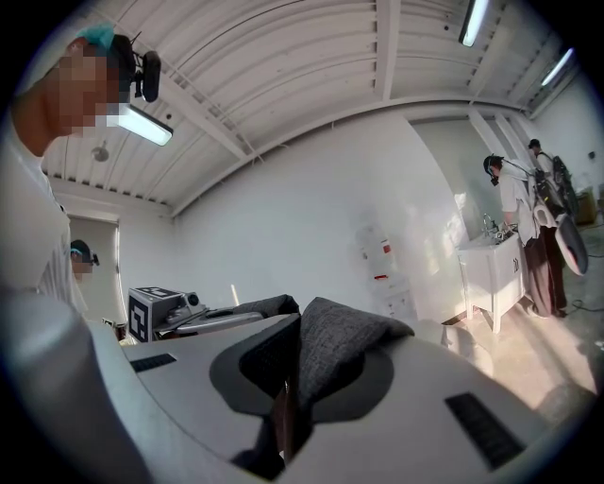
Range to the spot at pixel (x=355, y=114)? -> I'd estimate 1447 mm.
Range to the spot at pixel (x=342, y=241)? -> I'd estimate 1400 mm.
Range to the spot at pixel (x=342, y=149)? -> I'd estimate 1467 mm.
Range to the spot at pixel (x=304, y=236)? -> I'd estimate 1509 mm.
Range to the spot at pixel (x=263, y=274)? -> I'd estimate 1606 mm.
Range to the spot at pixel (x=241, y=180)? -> I'd estimate 1815 mm.
